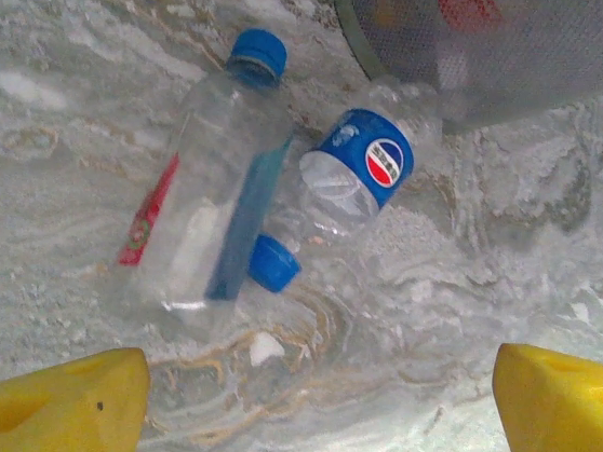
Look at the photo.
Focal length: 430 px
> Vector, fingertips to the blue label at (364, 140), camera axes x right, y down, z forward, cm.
2.7, -7.4, 14.4
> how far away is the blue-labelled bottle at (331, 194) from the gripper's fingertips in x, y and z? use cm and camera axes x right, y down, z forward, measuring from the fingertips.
0.8, -4.4, 13.3
